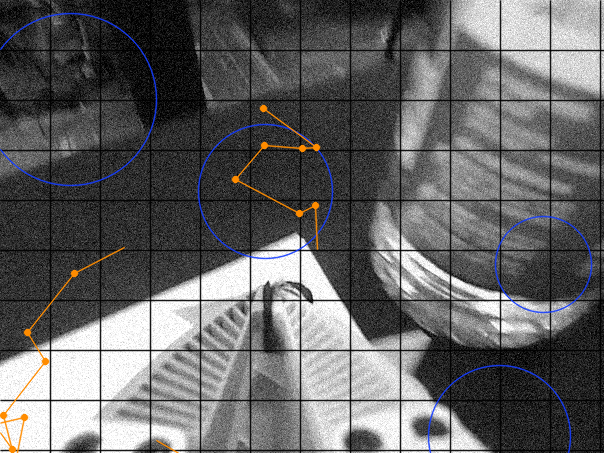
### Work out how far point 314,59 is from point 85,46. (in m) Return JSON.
{"estimate_m": 0.73}

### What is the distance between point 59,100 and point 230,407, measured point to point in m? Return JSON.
{"estimate_m": 1.46}

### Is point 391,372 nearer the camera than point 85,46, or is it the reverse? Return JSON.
{"estimate": "point 391,372"}

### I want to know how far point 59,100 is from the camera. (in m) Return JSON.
{"estimate_m": 1.31}

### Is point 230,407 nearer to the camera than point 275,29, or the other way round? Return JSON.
{"estimate": "point 230,407"}

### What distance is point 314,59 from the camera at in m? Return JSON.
{"estimate_m": 1.42}

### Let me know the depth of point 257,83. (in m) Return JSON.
{"estimate_m": 1.36}

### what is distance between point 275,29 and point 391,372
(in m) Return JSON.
{"estimate_m": 1.60}

